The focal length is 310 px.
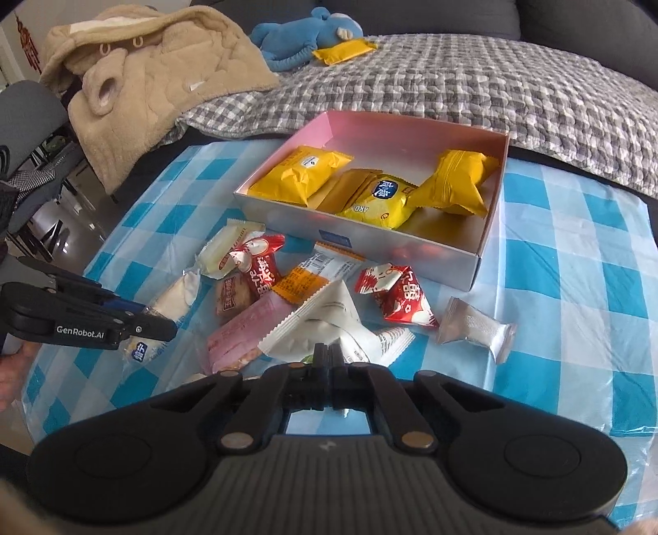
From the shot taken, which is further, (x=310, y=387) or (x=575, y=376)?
(x=575, y=376)

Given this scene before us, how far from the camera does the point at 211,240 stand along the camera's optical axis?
334 mm

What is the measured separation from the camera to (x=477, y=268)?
210 millimetres

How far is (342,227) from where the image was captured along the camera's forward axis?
0.857ft

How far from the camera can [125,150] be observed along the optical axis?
589 mm

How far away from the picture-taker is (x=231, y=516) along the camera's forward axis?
0.117 feet

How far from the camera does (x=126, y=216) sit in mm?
464

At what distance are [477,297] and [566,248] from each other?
0.400ft

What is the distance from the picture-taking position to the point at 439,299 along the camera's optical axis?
0.24m

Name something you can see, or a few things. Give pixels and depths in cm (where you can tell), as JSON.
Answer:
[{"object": "blue plush toy", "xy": [304, 34], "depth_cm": 57.4}, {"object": "small silver foil packet", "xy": [476, 326], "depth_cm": 20.2}, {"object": "grey checked quilt", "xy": [452, 90], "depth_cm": 34.3}, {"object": "pale packet", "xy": [177, 296], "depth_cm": 23.0}, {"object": "white triangular foil packet", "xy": [330, 322]}]

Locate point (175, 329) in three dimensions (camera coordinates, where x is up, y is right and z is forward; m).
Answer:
(-0.039, -0.120, 0.220)

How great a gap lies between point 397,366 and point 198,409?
0.17 meters

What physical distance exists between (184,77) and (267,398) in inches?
32.63

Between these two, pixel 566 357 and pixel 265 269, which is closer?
pixel 566 357

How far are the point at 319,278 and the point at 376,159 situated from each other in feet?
0.68

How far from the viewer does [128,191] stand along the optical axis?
816 mm

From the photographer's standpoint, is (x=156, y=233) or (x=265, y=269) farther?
(x=156, y=233)

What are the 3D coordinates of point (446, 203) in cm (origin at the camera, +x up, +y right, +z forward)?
(6.9, 10.8, 25.5)
